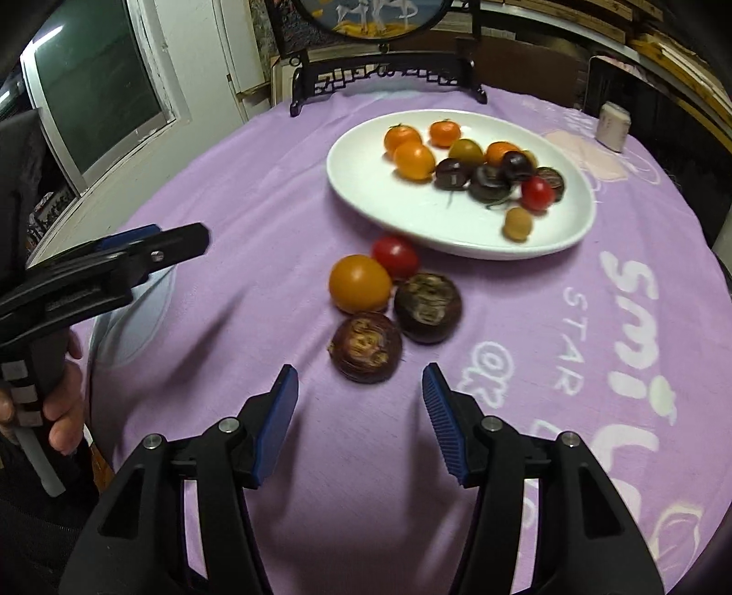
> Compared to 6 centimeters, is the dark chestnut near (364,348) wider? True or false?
False.
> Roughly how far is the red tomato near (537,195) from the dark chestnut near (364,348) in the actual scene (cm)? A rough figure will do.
Roughly 19 centimeters.
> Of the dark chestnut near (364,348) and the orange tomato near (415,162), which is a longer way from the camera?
The orange tomato.
